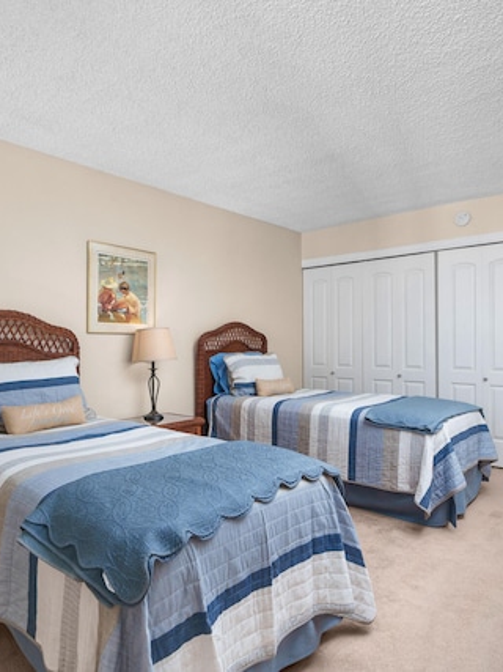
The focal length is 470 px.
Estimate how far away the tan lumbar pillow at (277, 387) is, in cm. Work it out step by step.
Opposite edges: (255, 388), (294, 386)
Physical size ≈ 34.7 cm
Size in the image = √((294 − 255)² + (388 − 386)²) = 39 px
Distance from the camera = focal length × physical size ÷ size in the image = 470 × 34.7 ÷ 39 = 418.2 cm
